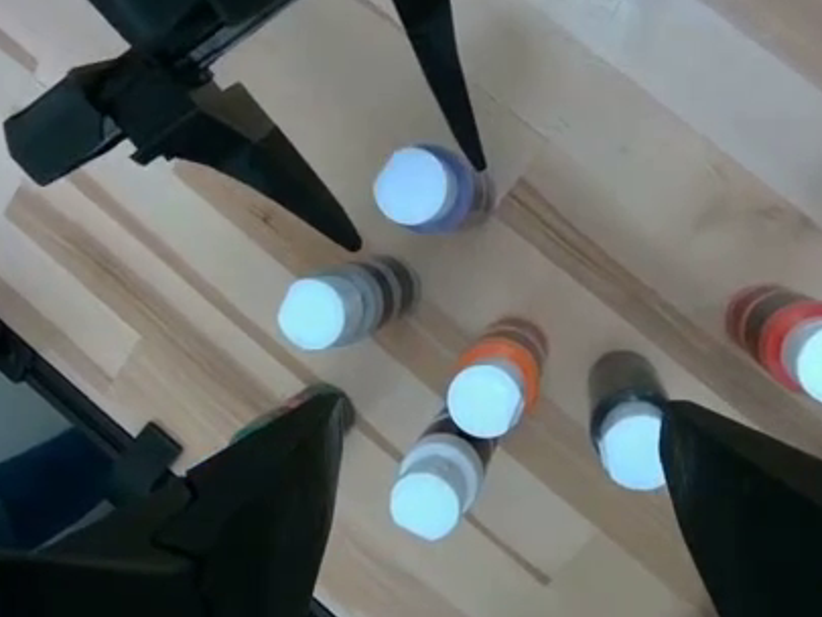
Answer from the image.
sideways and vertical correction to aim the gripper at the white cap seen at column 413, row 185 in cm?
2.1 centimeters to the left, 1.6 centimeters up
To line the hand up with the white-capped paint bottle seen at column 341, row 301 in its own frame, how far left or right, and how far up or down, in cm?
4.8 centimeters to the left, 2.5 centimeters down
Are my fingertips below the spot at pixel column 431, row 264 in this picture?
yes
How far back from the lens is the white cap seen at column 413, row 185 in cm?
about 22.9 centimeters
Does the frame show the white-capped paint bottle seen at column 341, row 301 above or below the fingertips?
above
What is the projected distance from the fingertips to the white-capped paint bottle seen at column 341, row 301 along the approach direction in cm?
about 13.0 centimeters
